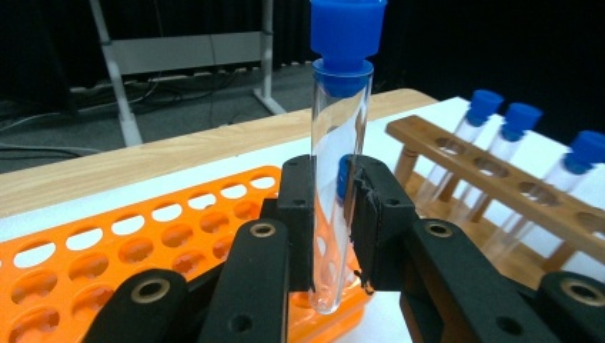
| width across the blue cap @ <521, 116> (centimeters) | 1.6 |
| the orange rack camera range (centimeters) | 15.9 |
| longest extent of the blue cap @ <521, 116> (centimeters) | 2.3 |
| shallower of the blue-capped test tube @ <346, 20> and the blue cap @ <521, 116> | blue-capped test tube |
